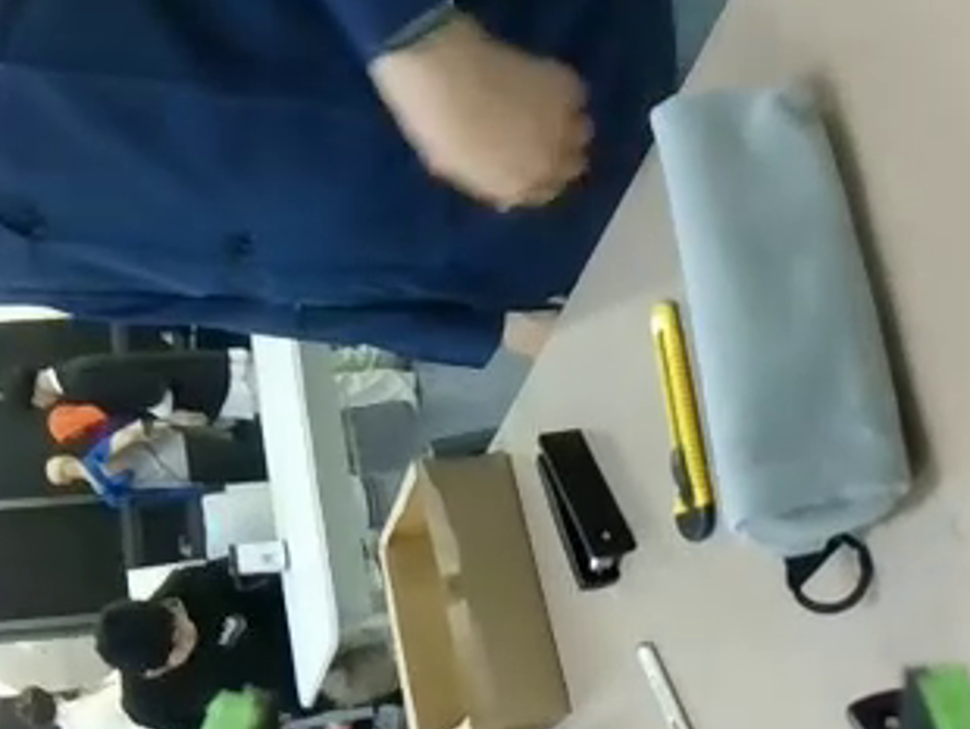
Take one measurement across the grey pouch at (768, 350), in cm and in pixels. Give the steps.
Real size ≈ 8.2 cm
Endpoints: (696, 363), (881, 331)
Apparent size = √((881 - 696)² + (363 - 331)²) = 188 px
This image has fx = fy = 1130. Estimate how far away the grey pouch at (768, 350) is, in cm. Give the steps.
Distance from the camera = focal length · real size / apparent size = 1130 · 8.2 / 188 = 49.3 cm
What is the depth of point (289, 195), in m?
0.75
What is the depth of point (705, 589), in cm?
66.8
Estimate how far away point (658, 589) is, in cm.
72.8
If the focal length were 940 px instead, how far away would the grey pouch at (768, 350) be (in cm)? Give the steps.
Distance from the camera = focal length · real size / apparent size = 940 · 8.2 / 188 = 41.0 cm
